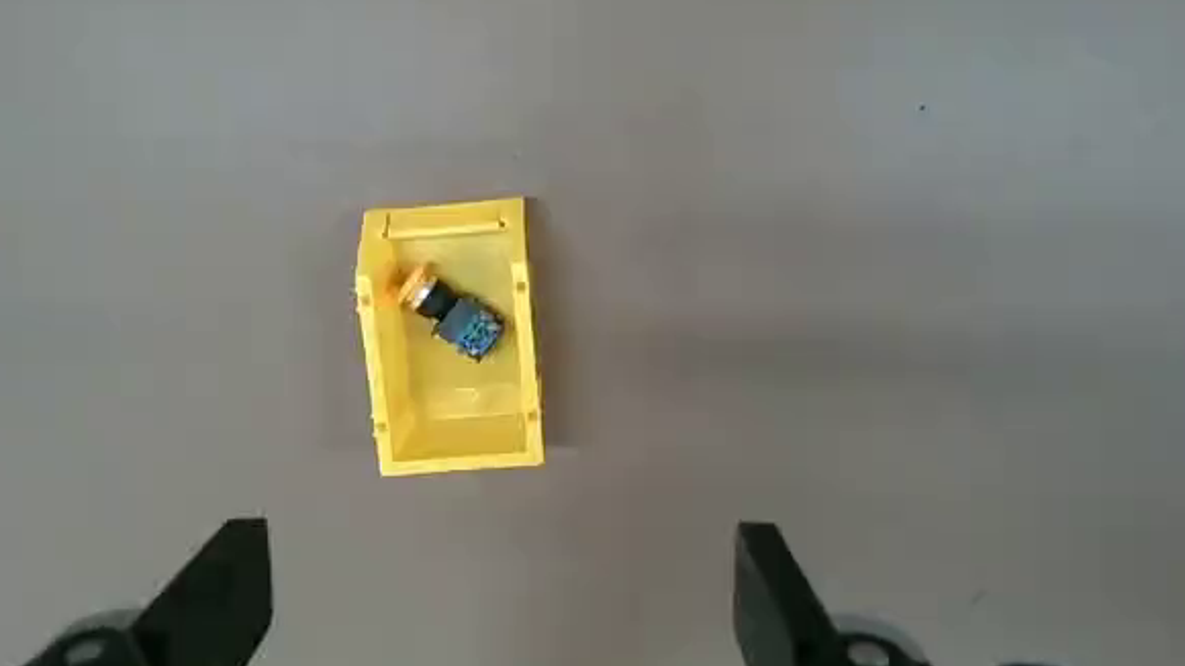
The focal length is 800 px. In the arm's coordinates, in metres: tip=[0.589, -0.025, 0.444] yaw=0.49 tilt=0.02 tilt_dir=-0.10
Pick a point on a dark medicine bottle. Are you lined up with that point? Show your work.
Dark medicine bottle: at (448, 311)
Going straight down, the gripper lands at: (539, 263)
Error right in the picture ≈ -0.067 m
Error up in the picture ≈ -0.032 m
Picture right, in the arm's axes = (cos(yaw), sin(yaw)) = (cos(0.49), sin(0.49)) = (0.882, 0.471)
Picture up, in the arm's axes = (-sin(yaw), cos(yaw)) = (-0.471, 0.882)
Move = error right · picture right + error up · picture up = -0.067 · (0.882, 0.471) + (-0.032) · (-0.471, 0.882) = (-0.044, -0.060) m
Target = tip + move = (0.589, -0.025) + (-0.044, -0.060) = (0.545, -0.085) m
Length of the move = √((-0.044)² + (-0.060)²) = 0.074 m
Lined up (within 0.02 m)? 0.074 ≥ 0.02, so no
